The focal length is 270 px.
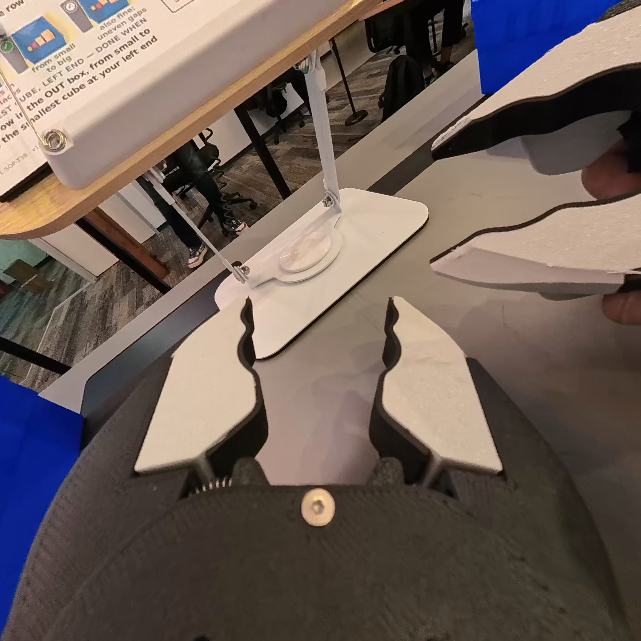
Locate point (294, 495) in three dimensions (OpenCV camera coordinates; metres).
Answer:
(-0.005, 0.033, 0.051)

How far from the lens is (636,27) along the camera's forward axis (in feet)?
0.269

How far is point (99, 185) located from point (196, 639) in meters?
0.200

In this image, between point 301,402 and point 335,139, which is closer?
point 301,402

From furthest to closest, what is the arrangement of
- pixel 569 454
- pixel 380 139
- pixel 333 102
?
pixel 333 102
pixel 380 139
pixel 569 454

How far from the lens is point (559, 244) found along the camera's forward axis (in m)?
0.083

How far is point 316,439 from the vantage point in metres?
0.175

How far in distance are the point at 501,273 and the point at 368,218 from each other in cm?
22.0

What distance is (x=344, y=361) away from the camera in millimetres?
201

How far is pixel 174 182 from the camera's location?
2095 millimetres

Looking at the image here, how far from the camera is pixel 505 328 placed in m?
0.165

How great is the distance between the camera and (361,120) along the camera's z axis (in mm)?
2699

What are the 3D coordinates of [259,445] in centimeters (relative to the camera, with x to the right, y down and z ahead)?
(-1.7, 3.5, 7.6)

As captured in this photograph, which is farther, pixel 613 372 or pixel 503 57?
pixel 503 57

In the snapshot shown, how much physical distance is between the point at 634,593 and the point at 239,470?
14.5 centimetres

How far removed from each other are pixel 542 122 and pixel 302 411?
0.191m

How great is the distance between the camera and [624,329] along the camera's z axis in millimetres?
139
